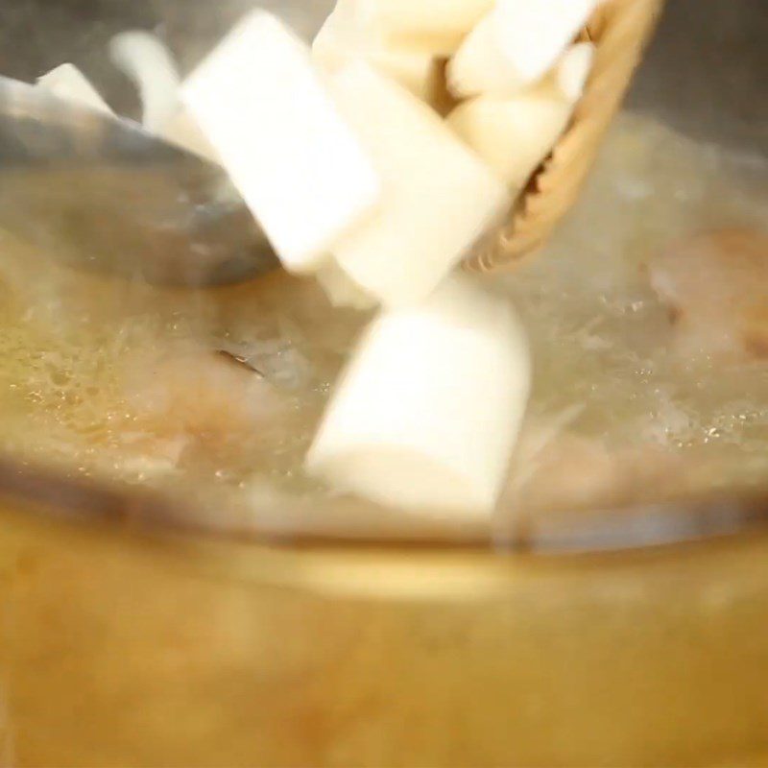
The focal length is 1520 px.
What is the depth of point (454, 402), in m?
0.279
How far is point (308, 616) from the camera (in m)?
0.241
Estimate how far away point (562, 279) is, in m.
0.349
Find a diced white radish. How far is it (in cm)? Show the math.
Location: (281, 139)
Opposite edges: (229, 34), (331, 243)
Apparent size = √((331 − 229)² + (243 − 34)²) = 233 px
Physical size ≈ 4.6 cm
Depth = focal length × physical size / apparent size = 1520 × 4.6 / 233 = 30.0 cm
